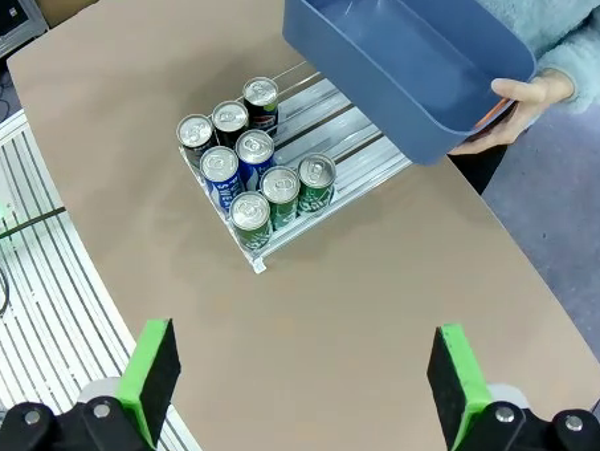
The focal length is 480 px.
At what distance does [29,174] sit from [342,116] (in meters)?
0.669

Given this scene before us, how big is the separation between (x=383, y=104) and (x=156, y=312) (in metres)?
0.453

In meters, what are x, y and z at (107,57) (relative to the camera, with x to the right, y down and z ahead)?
(-0.375, -0.324, 0.839)

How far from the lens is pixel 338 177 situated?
2.527ft

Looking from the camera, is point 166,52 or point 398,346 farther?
point 166,52

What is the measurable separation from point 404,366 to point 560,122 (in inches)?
65.19

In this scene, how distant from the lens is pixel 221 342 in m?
0.693

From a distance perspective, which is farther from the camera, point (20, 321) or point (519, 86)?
point (20, 321)

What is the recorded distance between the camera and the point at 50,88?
2.684 ft

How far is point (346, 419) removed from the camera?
0.663m

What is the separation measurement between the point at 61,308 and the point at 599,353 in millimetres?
1819

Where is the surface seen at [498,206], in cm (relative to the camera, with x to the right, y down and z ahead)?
(76.3, -6.8, 172.6)

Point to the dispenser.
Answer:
[341,155]

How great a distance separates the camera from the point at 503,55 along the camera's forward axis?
53.8 centimetres

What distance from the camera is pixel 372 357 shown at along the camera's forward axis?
2.265 ft

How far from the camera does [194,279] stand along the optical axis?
720mm

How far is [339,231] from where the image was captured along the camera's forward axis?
0.745 meters

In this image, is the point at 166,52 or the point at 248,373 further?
the point at 166,52
